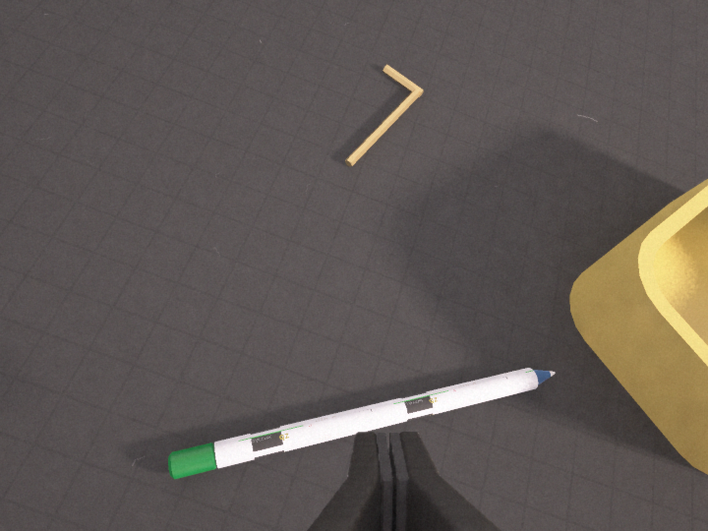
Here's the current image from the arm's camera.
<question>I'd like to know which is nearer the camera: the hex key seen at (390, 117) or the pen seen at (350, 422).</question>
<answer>pen</answer>
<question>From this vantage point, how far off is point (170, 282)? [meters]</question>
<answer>0.185</answer>
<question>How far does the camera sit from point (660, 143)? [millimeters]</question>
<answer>262</answer>
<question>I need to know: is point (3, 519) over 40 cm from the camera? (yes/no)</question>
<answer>No</answer>
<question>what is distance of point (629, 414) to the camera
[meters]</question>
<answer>0.198</answer>
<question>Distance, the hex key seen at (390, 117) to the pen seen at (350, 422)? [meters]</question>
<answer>0.143</answer>
